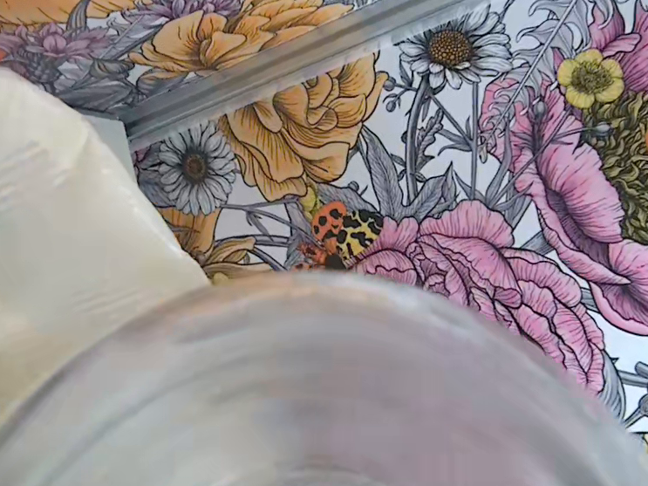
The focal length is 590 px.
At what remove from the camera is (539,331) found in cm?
66.2

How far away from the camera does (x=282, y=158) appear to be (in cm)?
75.1

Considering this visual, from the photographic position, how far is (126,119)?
2.606 feet

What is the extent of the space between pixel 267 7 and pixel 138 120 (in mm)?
286

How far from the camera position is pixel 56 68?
59.4 centimetres

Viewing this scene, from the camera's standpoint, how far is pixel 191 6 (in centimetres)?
54.7

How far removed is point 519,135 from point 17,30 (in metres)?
0.51

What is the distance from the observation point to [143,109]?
0.78m

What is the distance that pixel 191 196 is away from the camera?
2.621 ft

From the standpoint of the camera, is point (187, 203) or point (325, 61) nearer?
point (325, 61)

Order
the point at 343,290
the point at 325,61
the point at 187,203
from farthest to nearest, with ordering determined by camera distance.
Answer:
the point at 187,203 → the point at 325,61 → the point at 343,290

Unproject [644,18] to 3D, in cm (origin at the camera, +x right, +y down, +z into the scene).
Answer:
(33.0, -21.8, 60.0)

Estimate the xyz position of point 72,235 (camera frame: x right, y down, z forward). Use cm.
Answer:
(-12.2, -0.4, 28.3)

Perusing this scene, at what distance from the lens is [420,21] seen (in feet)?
2.21

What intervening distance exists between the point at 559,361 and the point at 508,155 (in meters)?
0.22

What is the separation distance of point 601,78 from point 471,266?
9.24 inches

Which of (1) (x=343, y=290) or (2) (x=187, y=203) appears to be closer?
(1) (x=343, y=290)

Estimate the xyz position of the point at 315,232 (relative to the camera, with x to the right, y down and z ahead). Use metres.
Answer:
(-0.013, -0.015, 0.742)

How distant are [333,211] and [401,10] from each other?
0.780ft

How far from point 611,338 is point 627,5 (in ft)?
1.08

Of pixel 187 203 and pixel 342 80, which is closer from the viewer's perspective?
pixel 342 80

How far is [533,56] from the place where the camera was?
0.64m

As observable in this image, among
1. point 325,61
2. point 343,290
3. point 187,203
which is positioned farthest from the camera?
point 187,203
